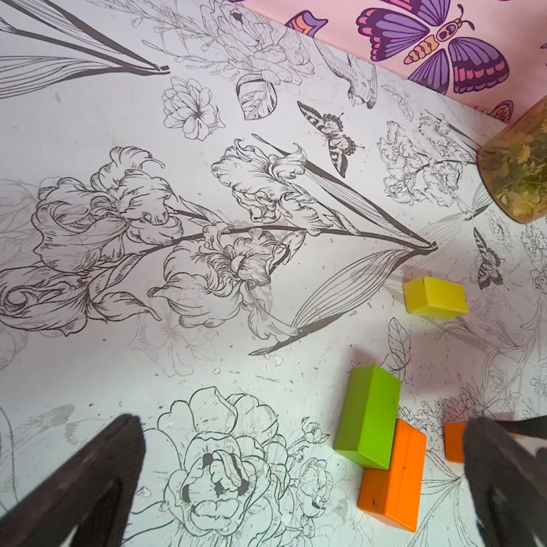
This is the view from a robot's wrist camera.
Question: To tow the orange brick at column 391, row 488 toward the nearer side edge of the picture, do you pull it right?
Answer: yes

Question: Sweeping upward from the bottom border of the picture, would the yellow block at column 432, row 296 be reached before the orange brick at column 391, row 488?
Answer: no

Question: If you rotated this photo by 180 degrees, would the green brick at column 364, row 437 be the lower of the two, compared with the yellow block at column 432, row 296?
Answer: no

